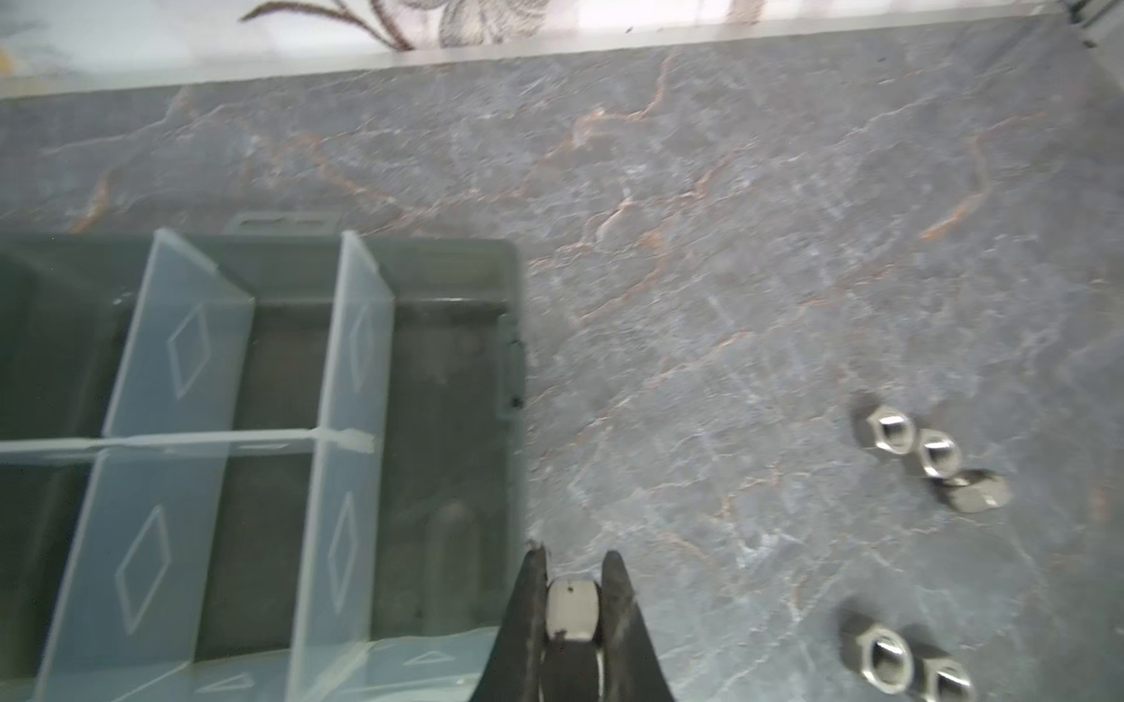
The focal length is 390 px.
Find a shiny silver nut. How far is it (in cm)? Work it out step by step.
Pixel: (887, 427)
Edge pixels: (861, 422), (915, 436)
Apparent span = √((915 − 861)² + (436 − 422)²) = 56 px
True span ≈ 2.8 cm
Depth = focal length × true span / apparent span = 390 × 2.8 / 56 = 19.5 cm
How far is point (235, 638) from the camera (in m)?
0.15
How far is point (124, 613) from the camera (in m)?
0.12
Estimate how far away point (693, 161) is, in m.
0.25
